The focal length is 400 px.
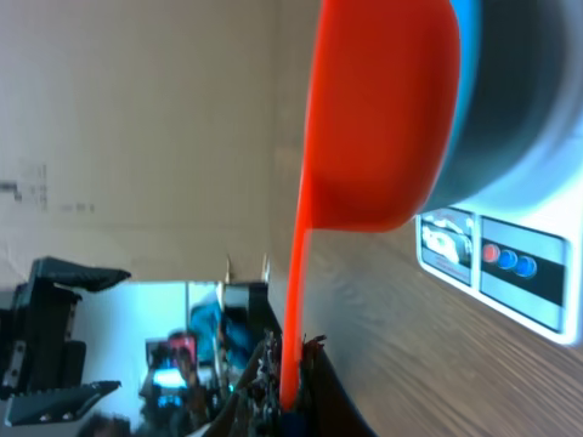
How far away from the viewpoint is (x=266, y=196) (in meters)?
1.067

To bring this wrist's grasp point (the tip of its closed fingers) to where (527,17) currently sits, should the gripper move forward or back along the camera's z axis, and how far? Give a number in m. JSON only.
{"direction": "forward", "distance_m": 0.068}

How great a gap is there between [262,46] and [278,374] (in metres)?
0.993

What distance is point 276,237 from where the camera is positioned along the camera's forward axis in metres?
0.960

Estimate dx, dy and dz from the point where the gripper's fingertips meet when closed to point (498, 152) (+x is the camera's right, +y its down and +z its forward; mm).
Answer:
(96, -66, 89)

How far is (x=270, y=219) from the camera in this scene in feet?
3.373

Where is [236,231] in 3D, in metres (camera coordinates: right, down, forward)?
(-0.150, 0.035, 1.082)

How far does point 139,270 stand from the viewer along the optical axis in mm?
1054

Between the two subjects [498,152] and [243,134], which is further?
[243,134]

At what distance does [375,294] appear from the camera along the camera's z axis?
45.0 centimetres

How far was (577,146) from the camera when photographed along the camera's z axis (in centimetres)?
19.1

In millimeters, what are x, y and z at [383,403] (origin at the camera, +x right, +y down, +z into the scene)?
(102, 205, 433)

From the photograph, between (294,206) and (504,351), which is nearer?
(504,351)

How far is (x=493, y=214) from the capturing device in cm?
24.7

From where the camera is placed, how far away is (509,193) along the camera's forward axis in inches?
9.16

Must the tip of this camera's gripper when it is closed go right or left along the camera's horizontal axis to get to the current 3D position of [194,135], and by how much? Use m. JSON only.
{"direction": "left", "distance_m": 0.240}

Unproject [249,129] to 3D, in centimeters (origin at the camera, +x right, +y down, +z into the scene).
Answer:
(-10.6, -22.8, 100.9)

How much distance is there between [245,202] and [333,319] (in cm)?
55.2

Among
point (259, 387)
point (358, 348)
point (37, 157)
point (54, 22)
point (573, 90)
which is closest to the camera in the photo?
point (259, 387)

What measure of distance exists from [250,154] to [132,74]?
1.083ft

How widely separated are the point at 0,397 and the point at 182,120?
0.744 m

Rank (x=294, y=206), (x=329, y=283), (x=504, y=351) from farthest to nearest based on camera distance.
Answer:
(x=294, y=206) > (x=329, y=283) > (x=504, y=351)

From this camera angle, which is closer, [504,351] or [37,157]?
[504,351]

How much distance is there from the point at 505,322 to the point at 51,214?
1.028 m

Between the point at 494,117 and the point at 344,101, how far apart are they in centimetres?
10.8

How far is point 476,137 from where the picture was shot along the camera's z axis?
16.7cm

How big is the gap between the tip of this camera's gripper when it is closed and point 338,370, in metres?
0.507
